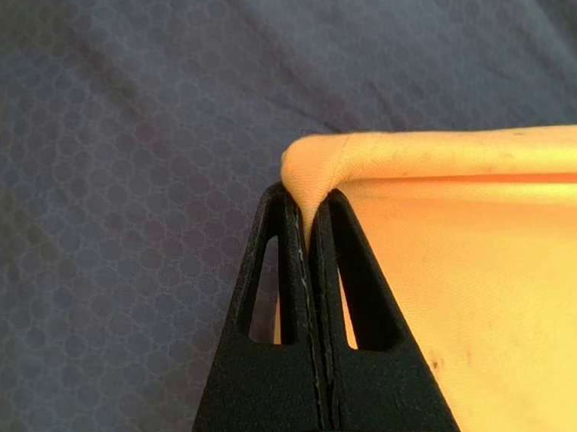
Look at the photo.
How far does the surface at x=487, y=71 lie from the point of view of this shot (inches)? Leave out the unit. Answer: 8.1
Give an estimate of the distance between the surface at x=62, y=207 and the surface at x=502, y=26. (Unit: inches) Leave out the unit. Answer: 7.5
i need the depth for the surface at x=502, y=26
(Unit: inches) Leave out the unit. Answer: 8.3
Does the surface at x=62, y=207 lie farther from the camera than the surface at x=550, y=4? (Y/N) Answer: N
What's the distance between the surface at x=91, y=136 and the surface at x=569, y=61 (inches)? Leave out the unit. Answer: 7.8
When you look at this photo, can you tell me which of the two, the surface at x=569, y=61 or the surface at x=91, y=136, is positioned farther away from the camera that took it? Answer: surface at x=569, y=61
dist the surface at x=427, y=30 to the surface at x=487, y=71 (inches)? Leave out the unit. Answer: 1.2
